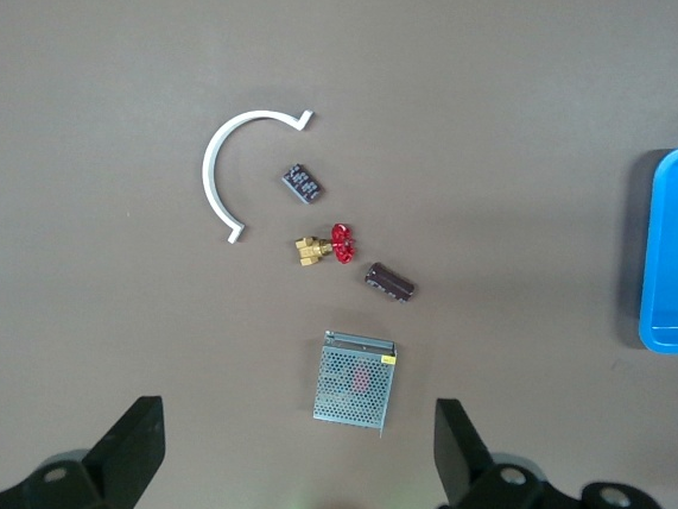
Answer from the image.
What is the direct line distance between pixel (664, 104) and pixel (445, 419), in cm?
61.6 cm
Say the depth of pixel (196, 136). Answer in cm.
60.5 cm
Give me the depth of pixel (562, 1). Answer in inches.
21.8 in
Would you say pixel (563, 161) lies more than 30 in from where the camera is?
nope
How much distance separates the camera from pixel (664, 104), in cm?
57.3 cm
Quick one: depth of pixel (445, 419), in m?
0.141 m
